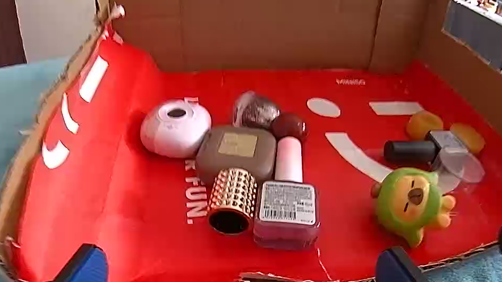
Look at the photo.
Query: Counting pixel columns from the left edge, does the green toy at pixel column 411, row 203 come after the middle column?
Result: yes
Query: If you read the photo like a line of Hebrew text, does the green toy come after or before the middle?
Result: before
